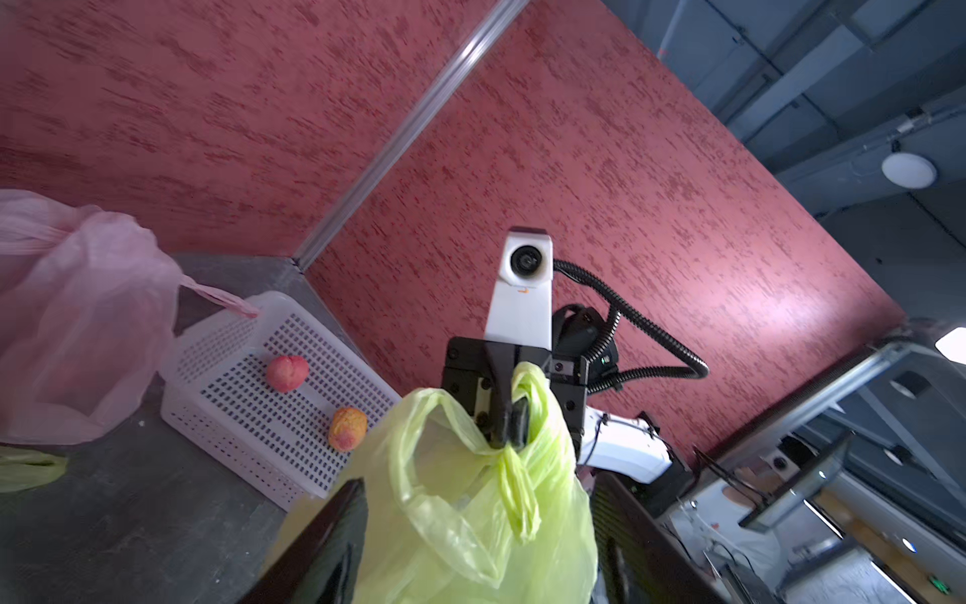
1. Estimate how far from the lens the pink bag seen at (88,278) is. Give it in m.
Its depth is about 0.327 m.
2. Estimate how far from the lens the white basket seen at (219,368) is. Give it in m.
Its depth is about 0.534 m.
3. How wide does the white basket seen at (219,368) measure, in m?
Probably around 0.280 m.
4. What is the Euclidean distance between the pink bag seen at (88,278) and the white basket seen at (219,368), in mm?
Roughly 242 mm in a straight line.
